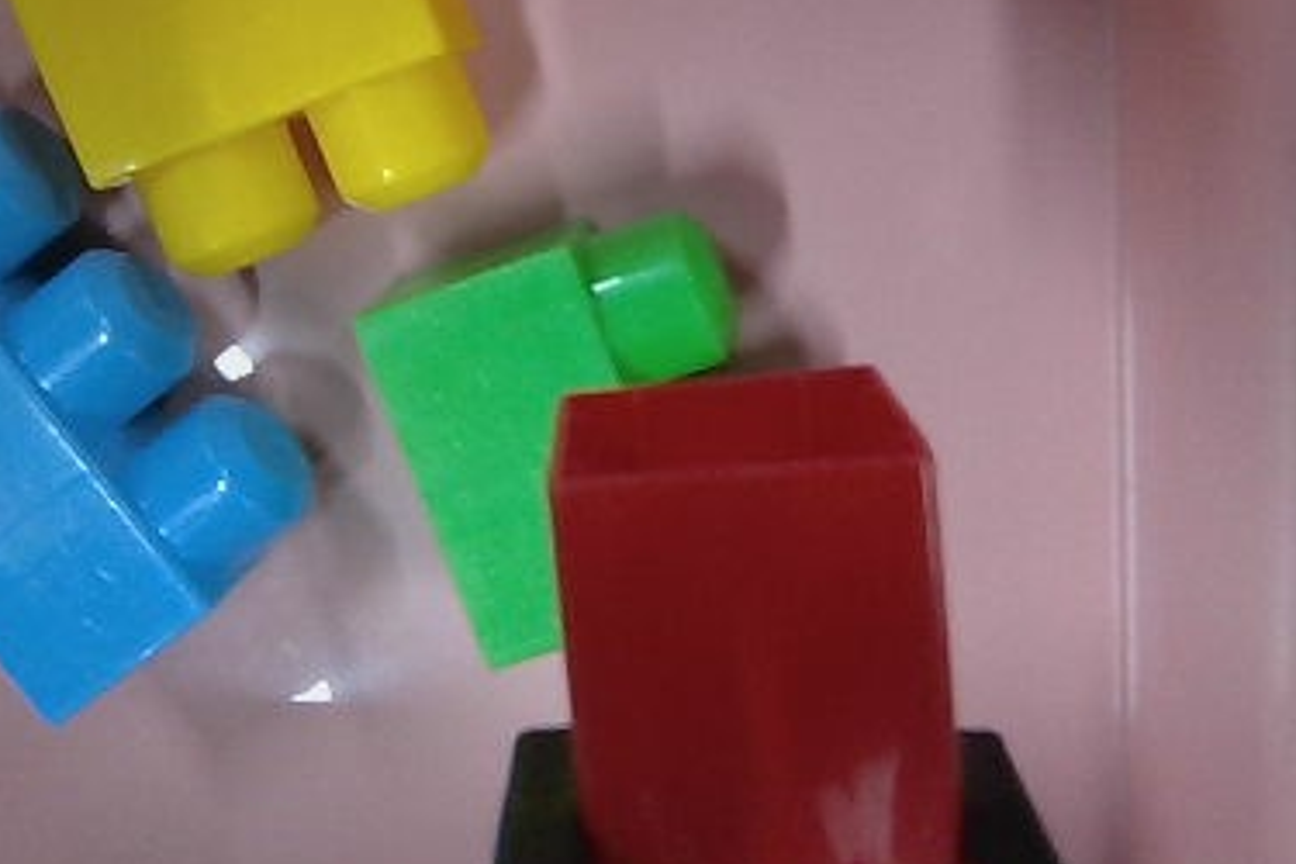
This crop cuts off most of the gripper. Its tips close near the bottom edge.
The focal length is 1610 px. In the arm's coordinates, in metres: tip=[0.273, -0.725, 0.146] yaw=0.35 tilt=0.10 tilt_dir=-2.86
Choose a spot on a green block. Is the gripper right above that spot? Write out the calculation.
Green block: at (475, 350)
Spot straight below the gripper: (757, 827)
Error right in the picture: about -0.047 m
Error up in the picture: about 0.032 m
Picture right, in the arm's axes = (cos(yaw), sin(yaw)) = (cos(0.35), sin(0.35)) = (0.939, 0.343)
Picture up, in the arm's axes = (-sin(yaw), cos(yaw)) = (-0.343, 0.939)
Move = error right * picture right + error up * picture up = -0.047 * (0.939, 0.343) + 0.032 * (-0.343, 0.939) = (-0.055, 0.014) m
Goal = tip + move = (0.273, -0.725) + (-0.055, 0.014) = (0.218, -0.711) m
Length of the move = sqrt((-0.055)^2 + 0.014^2) = 0.057 m
Lined up (within 0.02 m)? 0.057 >= 0.02, so no
